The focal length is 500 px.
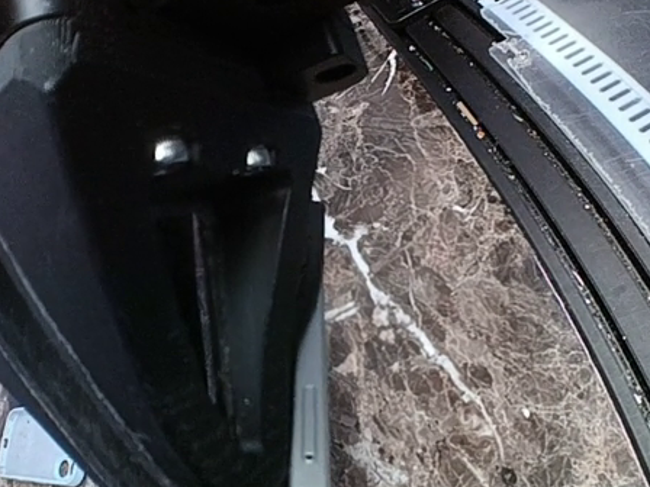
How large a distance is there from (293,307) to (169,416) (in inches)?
1.35

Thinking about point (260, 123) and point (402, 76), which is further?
point (402, 76)

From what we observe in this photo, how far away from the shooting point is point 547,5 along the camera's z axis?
35.2cm

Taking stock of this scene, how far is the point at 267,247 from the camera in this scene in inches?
3.41

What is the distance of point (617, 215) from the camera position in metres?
0.25

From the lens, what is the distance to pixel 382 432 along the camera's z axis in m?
0.25

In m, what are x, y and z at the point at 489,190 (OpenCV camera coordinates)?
(0.102, -0.034, 0.298)

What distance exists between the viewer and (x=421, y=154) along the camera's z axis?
1.117 feet

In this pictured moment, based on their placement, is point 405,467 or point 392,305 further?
point 392,305

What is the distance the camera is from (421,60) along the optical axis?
1.308ft

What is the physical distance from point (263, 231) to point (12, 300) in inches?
1.72

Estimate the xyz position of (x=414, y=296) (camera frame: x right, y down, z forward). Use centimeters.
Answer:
(5.2, 3.1, 28.7)

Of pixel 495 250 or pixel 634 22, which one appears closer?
pixel 495 250

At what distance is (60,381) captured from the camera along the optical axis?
65 mm

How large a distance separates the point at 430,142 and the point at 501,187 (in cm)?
6.8

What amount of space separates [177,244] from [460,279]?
230 mm

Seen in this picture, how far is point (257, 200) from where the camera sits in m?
0.09

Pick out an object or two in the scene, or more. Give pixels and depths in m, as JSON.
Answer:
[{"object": "light blue case", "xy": [39, 450], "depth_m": 0.381}, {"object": "phone", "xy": [309, 419], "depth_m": 0.091}]
